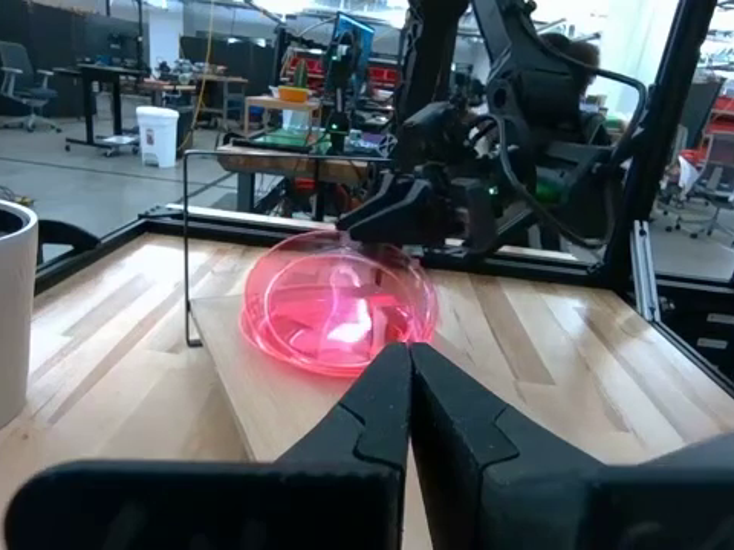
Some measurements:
**The spot at (x=86, y=200) nearer to the lens than the spot at (x=730, y=353)?**
no

**The spot at (x=462, y=491) nearer to the lens than the spot at (x=664, y=298)?**
yes

**The spot at (x=146, y=219) nearer to the lens than the spot at (x=471, y=324)?**
no

**Quick one: depth of the spot at (x=661, y=90)? No need to be exact.**
I'd estimate 71 centimeters.

**Estimate how far the spot at (x=146, y=219) lies from the spot at (x=462, y=491) in the physical scene. No need to be exact.**
approx 82 centimeters

**How far is the spot at (x=86, y=200) from the spot at (x=661, y=90)? No need to be exact.**
364 centimeters

